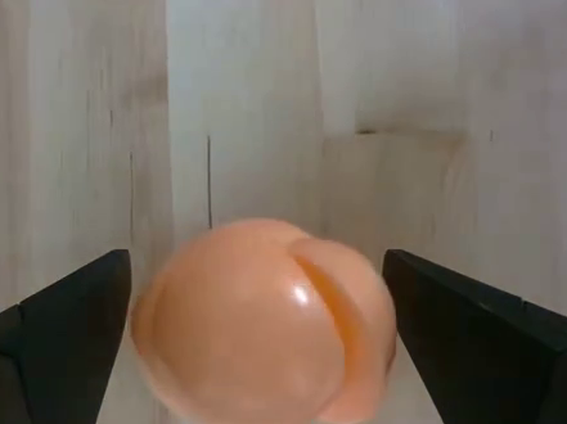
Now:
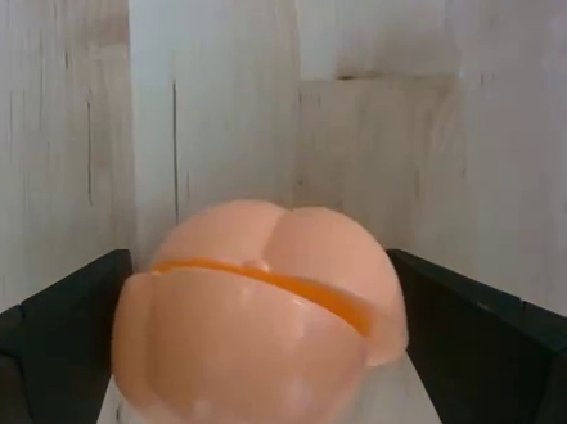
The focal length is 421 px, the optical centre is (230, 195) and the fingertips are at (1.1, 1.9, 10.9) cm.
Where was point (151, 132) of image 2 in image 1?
[187, 179]
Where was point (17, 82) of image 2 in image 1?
[68, 137]
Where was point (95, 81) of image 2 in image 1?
[137, 135]
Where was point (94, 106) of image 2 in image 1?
[136, 156]
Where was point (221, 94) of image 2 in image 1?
[252, 145]
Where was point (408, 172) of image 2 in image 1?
[423, 217]
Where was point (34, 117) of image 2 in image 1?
[82, 165]
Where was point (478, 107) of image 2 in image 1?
[488, 159]
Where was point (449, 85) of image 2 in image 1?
[460, 139]
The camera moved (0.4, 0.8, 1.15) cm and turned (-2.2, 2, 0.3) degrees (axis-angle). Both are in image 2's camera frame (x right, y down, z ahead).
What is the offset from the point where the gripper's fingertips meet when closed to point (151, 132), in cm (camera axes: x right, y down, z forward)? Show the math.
Same point in image 1: (187, 179)
Lens distortion: small
With the camera's turn undone = (187, 179) rotated by (2.2, -2, -0.3) degrees = (172, 163)
Shift in y = 163 - 132 = 31 px
Pixels from centre = 163 - 195 = -32 px
Depth = (focal length * move down - pixels from centre * move ahead) / shift = (421 * 0.8 - (-32) * 1.15) / 31 = (336.8 - (-36.8)) / 31 = 373.6 / 31 = 12.1 cm
Right of the camera = (x - centre x) * depth / focal length = (151 - 230) * 12.1 / 421 = -2.3 cm
Down from the camera = (y - centre y) * depth / focal length = (132 - 195) * 12.1 / 421 = -1.8 cm
Offset = (right, down, depth) - fingertips = (-2.3, -1.8, 12.1) - (1.1, 1.9, 10.9) = (-3.4, -3.7, 1.2) cm
Between the fingers? no
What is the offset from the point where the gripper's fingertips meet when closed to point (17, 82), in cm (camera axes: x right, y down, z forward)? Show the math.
Same point in image 1: (68, 137)
Lens distortion: small
With the camera's turn undone = (68, 137) rotated by (2.2, -2, -0.3) degrees = (49, 120)
Shift in y = 120 - 82 = 38 px
Pixels from centre = 120 - 195 = -75 px
Depth = (focal length * move down - pixels from centre * move ahead) / shift = (421 * 0.8 - (-75) * 1.15) / 38 = (336.8 - (-86.25)) / 38 = 423.05 / 38 = 11.1 cm
Right of the camera = (x - centre x) * depth / focal length = (17 - 230) * 11.1 / 421 = -5.6 cm
Down from the camera = (y - centre y) * depth / focal length = (82 - 195) * 11.1 / 421 = -3.0 cm
Offset = (right, down, depth) - fingertips = (-5.6, -3.0, 11.1) - (1.1, 1.9, 10.9) = (-6.7, -4.9, 0.2) cm
Between the fingers? no
